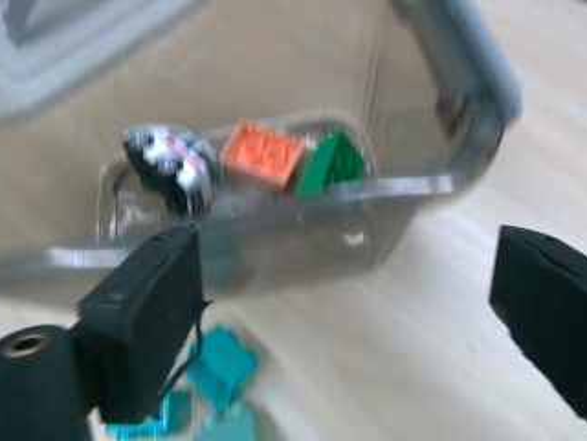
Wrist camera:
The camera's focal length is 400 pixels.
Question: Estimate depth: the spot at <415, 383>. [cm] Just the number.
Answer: 21.5

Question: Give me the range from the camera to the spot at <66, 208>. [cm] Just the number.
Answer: 29.2

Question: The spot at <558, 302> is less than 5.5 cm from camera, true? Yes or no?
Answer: no

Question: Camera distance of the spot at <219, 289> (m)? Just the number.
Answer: 0.229

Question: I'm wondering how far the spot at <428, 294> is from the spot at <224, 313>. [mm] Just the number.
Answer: 123

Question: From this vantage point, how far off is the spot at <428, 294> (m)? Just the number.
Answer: 0.234

